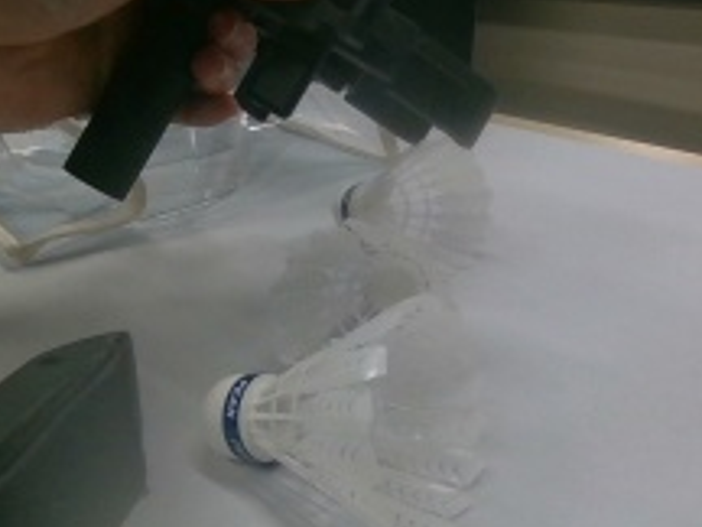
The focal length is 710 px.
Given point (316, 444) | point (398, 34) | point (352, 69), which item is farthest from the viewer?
point (352, 69)

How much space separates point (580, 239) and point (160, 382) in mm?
217

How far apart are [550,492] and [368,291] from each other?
0.10 m

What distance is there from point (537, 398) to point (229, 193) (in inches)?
10.08

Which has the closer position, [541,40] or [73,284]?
[73,284]

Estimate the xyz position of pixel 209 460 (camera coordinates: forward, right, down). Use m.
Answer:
(0.213, -0.042, 0.060)

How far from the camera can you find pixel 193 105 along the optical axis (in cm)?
28.5

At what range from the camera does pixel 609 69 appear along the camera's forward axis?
1674mm

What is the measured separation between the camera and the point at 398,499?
0.19 metres

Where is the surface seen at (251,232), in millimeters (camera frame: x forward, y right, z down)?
(377, -51, -16)

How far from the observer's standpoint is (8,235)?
0.36 m

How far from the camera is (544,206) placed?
397mm

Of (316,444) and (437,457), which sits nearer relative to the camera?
(316,444)

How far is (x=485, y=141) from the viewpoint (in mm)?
515

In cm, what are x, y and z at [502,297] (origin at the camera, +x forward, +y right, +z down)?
(30.1, 6.5, 1.5)

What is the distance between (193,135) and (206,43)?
0.27 m

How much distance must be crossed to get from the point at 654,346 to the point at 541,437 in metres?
0.07

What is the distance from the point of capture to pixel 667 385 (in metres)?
0.23

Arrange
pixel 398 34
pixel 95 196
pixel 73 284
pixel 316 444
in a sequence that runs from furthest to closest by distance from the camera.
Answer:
pixel 95 196 > pixel 73 284 > pixel 398 34 > pixel 316 444

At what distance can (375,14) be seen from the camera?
230 millimetres

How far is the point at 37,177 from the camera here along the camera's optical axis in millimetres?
461

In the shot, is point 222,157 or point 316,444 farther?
point 222,157

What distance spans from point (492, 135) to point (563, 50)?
1.36 metres
